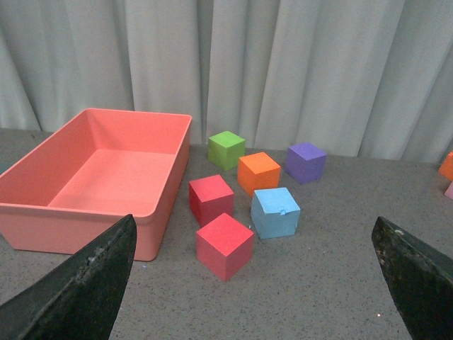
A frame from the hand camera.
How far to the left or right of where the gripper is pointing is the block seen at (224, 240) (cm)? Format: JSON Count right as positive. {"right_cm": -1.1}
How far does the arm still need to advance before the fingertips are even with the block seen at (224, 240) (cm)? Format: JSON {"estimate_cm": 20.9}
